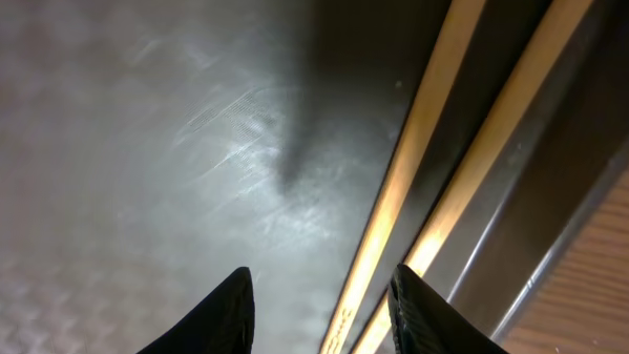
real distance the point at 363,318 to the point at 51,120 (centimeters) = 13.1
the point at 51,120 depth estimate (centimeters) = 10.8
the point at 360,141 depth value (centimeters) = 10.2
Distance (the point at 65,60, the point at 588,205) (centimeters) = 16.4
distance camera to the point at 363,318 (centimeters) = 13.7
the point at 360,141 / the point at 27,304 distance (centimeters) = 16.6
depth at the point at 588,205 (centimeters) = 10.5
